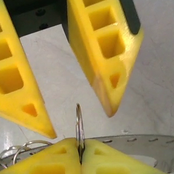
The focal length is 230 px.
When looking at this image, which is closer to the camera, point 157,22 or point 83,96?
point 83,96

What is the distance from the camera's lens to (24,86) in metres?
0.090

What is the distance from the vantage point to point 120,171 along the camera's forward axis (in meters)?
0.074

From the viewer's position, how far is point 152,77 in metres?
0.310

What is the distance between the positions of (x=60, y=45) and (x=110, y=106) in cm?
26.8

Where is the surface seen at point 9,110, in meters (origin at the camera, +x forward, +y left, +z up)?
(0.089, 0.031, -0.009)

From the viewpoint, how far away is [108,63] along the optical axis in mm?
96

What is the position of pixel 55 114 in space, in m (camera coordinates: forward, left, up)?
(0.290, 0.040, -0.035)

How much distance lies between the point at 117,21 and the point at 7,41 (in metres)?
0.047

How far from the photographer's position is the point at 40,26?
0.146 meters

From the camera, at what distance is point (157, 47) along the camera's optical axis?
337 millimetres

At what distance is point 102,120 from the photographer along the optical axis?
0.927ft

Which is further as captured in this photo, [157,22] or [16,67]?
[157,22]

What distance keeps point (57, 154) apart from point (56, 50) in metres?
0.284

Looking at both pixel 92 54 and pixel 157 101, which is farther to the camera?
pixel 157 101

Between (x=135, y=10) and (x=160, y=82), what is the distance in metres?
0.221

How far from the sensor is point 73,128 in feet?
0.914

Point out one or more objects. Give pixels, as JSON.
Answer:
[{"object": "keyring", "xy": [79, 121]}, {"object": "perforated silver strip", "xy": [155, 146]}]
